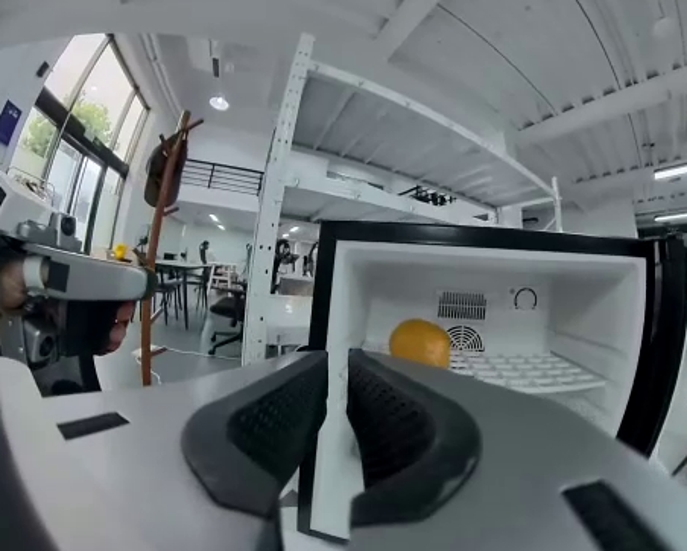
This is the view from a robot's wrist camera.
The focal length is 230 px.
### Can you estimate how far the spot at pixel <365, 326> is from the orange at <420, 341>? Measure in inches.
6

### Say the depth of the orange at <420, 341>. Measure in inches.
11

### Distance of the spot at pixel <167, 78> relative to the spot at pixel <215, 128>? Measure in inches.
76

### Which is nearer to the camera, would you say: the spot at pixel <365, 326> or the spot at pixel <301, 191>?
spot at pixel <365, 326>

